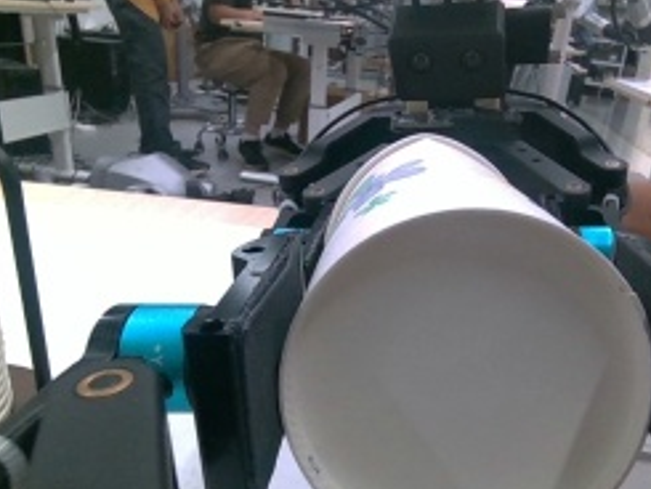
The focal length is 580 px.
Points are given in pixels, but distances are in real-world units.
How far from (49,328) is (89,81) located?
11.018ft

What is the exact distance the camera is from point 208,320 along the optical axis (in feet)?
0.254

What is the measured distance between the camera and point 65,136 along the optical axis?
2.715 m

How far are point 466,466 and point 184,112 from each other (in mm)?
3722

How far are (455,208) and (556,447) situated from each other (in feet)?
0.122

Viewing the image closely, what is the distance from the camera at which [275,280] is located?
9.2 centimetres

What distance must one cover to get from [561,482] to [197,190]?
2086mm

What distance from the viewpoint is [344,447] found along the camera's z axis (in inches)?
3.19

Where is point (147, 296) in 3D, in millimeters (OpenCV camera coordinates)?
(-119, 36, 412)

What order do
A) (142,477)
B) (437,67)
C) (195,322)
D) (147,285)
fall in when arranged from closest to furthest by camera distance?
(142,477) < (195,322) < (437,67) < (147,285)

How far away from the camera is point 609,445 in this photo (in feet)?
0.250

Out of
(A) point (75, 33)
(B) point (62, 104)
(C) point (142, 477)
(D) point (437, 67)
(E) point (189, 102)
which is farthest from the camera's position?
(E) point (189, 102)

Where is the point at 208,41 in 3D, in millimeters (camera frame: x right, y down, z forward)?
(-578, -1028, 3078)

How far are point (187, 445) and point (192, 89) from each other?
3557 millimetres

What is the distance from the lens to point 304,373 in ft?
0.268

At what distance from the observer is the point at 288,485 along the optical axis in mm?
251

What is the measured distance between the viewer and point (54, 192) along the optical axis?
613mm

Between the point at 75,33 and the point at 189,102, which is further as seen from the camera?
the point at 189,102

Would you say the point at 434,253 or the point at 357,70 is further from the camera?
the point at 357,70

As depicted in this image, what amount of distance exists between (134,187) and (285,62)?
4.836 feet

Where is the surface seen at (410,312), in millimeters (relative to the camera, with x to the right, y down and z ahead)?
(12, 9, 77)

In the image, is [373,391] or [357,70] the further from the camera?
[357,70]

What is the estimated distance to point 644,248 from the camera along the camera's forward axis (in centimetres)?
9.5
